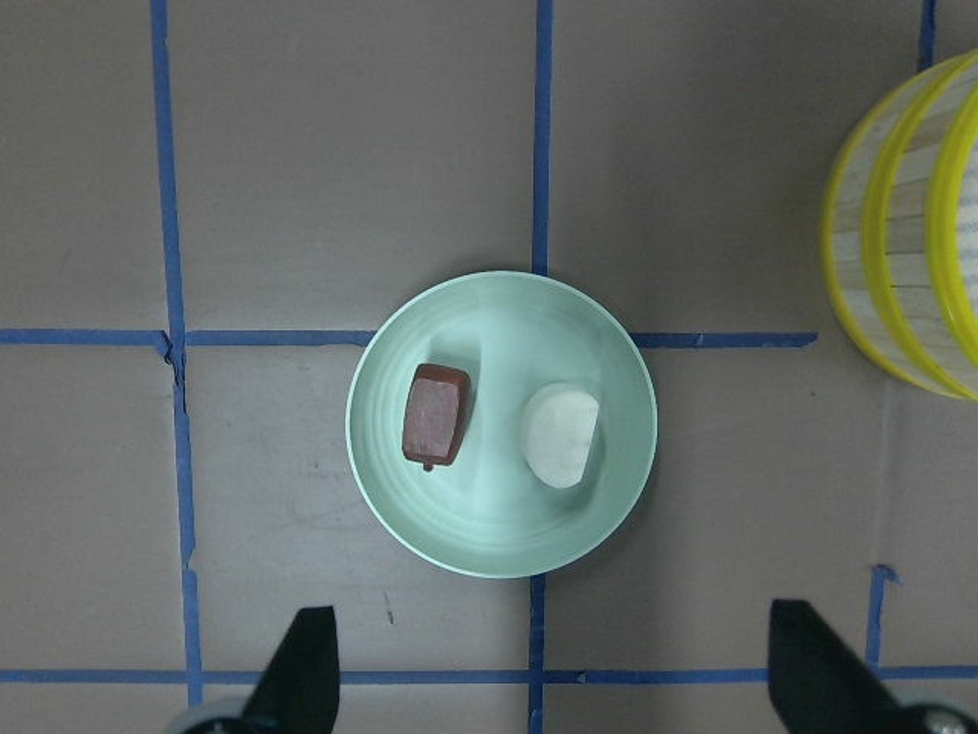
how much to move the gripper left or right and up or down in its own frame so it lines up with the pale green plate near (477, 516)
Left: 2.5 centimeters, down: 7.7 centimeters
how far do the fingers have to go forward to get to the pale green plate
31.2 centimeters
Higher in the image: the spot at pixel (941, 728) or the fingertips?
The fingertips
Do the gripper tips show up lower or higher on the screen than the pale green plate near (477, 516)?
Lower
